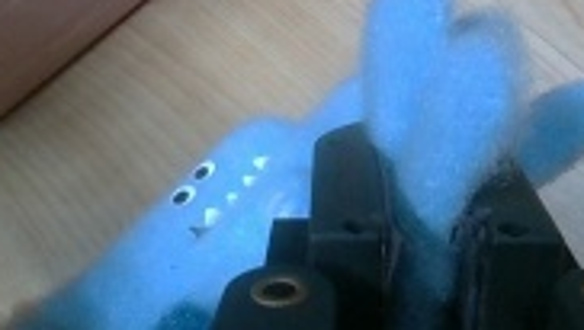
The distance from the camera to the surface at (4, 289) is 25 centimetres.
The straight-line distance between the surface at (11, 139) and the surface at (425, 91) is 23 centimetres.
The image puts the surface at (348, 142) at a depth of 10 centimetres.
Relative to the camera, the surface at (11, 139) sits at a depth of 28 centimetres.
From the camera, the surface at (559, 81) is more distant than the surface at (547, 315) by 14 centimetres.
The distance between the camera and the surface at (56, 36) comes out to 28 centimetres.
